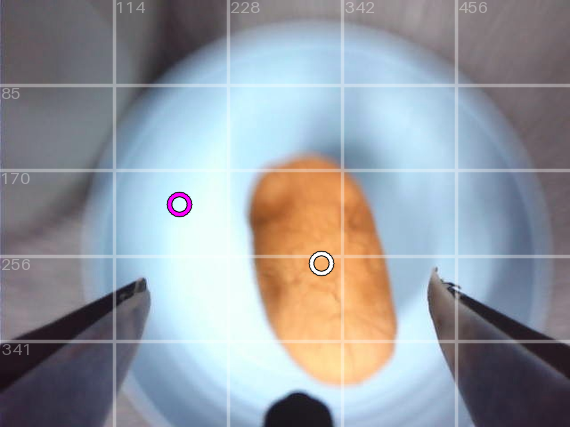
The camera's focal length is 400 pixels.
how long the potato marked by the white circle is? 9.2 cm.
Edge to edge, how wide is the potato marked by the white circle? 5.1 cm.
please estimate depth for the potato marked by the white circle 15.1 cm.
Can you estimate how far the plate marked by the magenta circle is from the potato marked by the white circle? 9.5 cm.
